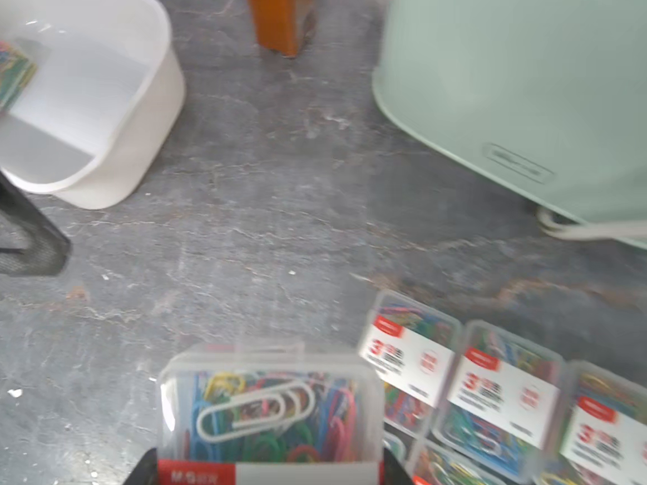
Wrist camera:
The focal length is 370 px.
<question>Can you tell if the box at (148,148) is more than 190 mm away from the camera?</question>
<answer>Yes</answer>
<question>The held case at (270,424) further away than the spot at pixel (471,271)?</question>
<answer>No</answer>
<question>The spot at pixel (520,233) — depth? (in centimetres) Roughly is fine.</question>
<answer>28 cm</answer>
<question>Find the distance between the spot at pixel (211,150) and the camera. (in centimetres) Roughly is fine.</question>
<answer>30 cm</answer>
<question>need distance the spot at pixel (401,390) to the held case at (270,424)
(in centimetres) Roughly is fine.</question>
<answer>16 cm</answer>
